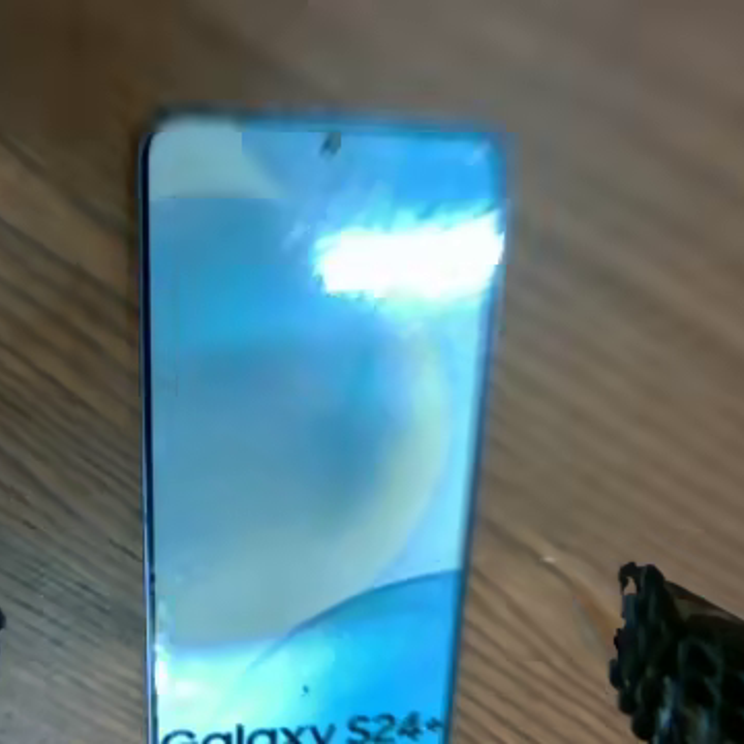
[request] How much approach distance remains between the fingertips and the phone @ column 319, row 393, in inches?
[reply] Approx. 2.3 inches.
[request] How far laterally do the gripper fingers have to travel to be aligned with the phone @ column 319, row 393, in inches?
[reply] 0.1 inches to the right.
